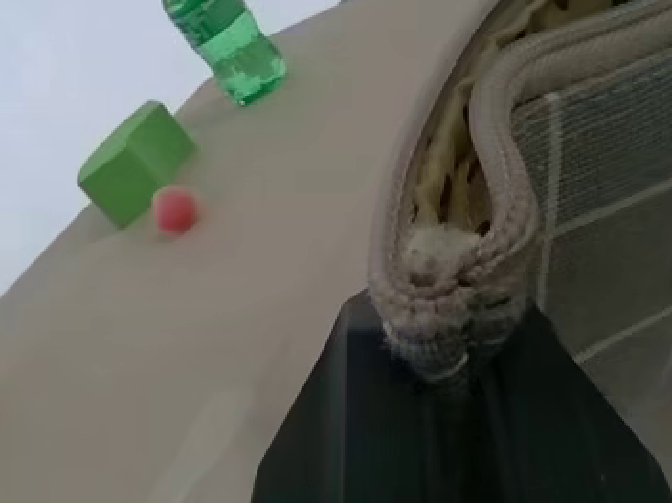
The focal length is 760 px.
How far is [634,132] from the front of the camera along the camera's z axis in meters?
0.11

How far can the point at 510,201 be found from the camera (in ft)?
0.24

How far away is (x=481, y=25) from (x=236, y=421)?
253 mm

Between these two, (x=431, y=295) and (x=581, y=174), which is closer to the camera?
(x=431, y=295)

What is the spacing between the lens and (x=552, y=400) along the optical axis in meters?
0.07

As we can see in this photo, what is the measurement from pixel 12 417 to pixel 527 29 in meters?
0.45

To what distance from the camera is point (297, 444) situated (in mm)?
67

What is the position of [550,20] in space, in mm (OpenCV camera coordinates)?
(29, -31, 100)

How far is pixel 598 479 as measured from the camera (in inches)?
2.49

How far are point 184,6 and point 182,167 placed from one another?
0.439 ft

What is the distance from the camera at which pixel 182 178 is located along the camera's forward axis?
631 millimetres

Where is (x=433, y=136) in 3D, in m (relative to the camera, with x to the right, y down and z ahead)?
(0.011, -0.013, 0.088)

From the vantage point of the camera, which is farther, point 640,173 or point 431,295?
point 640,173

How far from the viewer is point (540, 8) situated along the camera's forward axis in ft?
0.32

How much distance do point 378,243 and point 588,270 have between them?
0.195 feet

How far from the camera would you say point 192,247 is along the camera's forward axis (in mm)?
499

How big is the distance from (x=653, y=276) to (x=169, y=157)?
544 mm

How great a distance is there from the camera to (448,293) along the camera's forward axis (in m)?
0.07

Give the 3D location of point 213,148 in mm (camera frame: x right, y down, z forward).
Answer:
(-104, -88, 646)

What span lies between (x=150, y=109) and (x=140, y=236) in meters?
0.13
